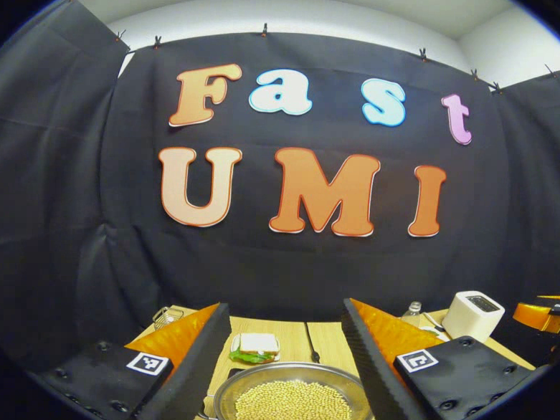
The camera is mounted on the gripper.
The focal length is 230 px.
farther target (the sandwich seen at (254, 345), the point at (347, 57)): point at (347, 57)
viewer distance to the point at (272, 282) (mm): 811
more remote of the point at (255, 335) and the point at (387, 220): point at (387, 220)
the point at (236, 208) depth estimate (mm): 767
